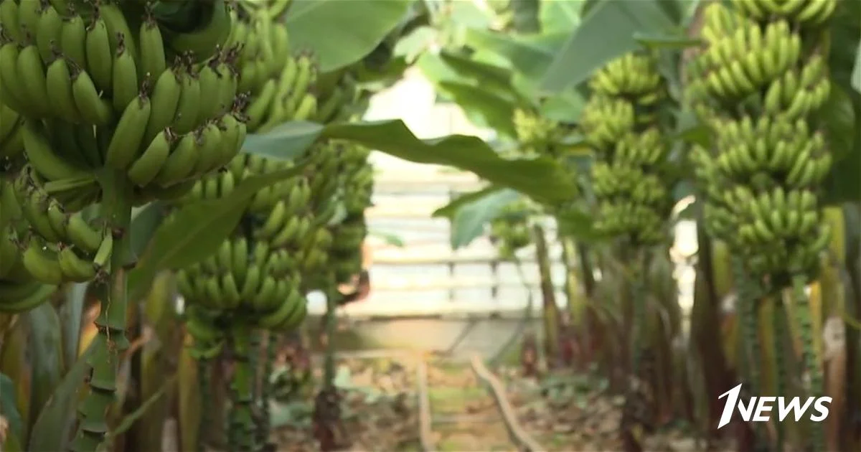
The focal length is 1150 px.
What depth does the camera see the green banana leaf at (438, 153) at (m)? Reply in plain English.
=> 3.65 meters, roughly.
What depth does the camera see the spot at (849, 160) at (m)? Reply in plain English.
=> 4.76 meters, roughly.
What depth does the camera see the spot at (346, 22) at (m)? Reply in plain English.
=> 4.38 meters, roughly.
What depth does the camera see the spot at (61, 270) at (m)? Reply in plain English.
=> 2.96 meters, roughly.
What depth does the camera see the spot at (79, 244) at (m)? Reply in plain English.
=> 2.95 meters, roughly.
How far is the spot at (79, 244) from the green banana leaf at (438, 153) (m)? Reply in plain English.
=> ~1.19 meters
